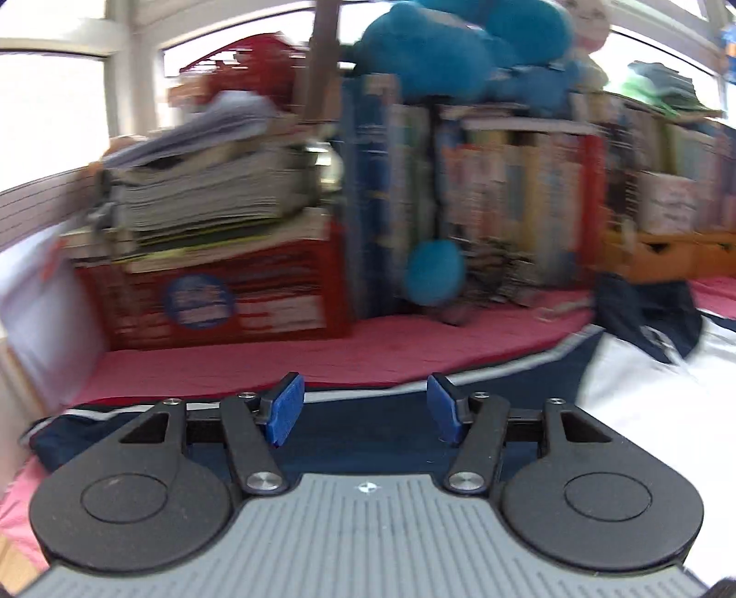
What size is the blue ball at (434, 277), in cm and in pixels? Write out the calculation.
Real size ≈ 7.3 cm
Edge pixels: (434, 240), (434, 306)
Size in the image = 306 − 240 = 66 px
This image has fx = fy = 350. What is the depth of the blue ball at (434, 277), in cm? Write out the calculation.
Distance from the camera = focal length × real size ÷ size in the image = 350 × 7.3 ÷ 66 = 38.7 cm
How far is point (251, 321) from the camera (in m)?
0.398
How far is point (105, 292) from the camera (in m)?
0.363
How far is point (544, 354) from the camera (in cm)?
29.8
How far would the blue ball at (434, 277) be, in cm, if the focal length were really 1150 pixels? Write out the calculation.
Distance from the camera = focal length × real size ÷ size in the image = 1150 × 7.3 ÷ 66 = 127.2 cm
